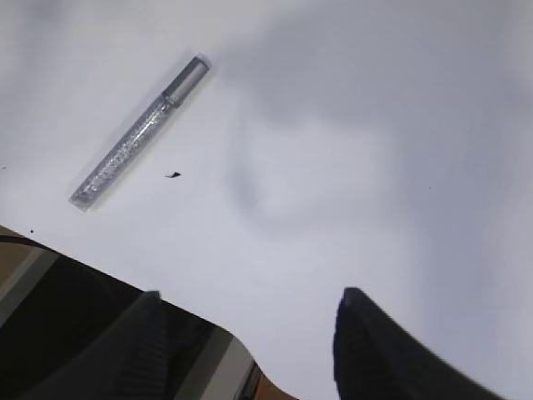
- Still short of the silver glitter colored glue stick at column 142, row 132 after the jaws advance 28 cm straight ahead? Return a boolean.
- False
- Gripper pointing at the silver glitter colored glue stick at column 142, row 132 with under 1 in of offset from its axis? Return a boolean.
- False
